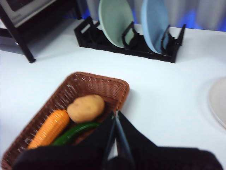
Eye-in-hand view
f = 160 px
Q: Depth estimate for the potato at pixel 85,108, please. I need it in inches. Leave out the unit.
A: 14.8
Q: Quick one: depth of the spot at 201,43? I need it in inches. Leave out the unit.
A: 24.0
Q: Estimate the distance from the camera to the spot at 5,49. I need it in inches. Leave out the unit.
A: 30.1
